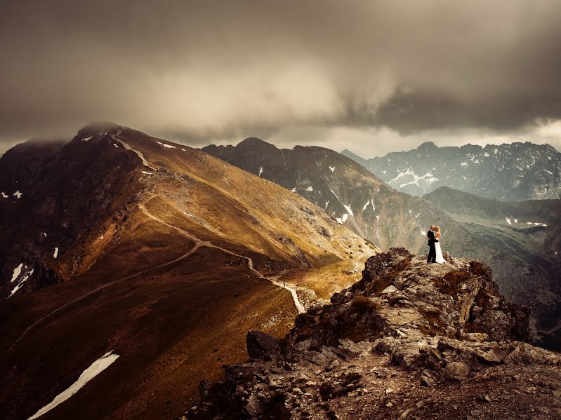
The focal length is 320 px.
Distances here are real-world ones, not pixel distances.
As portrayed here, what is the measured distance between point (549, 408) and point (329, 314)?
25.5 metres

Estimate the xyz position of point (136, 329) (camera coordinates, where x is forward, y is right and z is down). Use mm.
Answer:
(72341, -32510, 27223)

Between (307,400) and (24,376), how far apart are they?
86835 mm

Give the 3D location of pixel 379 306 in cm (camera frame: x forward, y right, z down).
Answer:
(3324, 1032, 1013)

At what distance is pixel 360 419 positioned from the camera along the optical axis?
1745 centimetres

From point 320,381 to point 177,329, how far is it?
5417cm

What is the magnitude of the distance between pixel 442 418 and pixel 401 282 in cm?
2252

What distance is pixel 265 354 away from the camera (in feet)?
110

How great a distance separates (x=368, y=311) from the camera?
32433mm

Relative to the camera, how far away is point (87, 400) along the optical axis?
187 feet

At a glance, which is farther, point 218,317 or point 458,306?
point 218,317

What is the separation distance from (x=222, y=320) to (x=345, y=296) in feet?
106

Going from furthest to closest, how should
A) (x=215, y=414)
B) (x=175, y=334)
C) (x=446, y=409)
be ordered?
(x=175, y=334)
(x=215, y=414)
(x=446, y=409)

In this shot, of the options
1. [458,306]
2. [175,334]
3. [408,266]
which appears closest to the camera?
[458,306]

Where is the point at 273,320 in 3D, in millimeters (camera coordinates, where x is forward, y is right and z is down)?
(56970, -1232, 19968)

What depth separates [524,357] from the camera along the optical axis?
65.2ft

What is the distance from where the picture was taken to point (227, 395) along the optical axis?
24545 mm

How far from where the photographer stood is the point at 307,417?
1861 centimetres

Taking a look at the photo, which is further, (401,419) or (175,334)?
(175,334)

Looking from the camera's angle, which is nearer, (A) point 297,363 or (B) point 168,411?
(A) point 297,363

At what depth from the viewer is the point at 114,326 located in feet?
251

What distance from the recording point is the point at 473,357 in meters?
20.8

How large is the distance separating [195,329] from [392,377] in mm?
54447
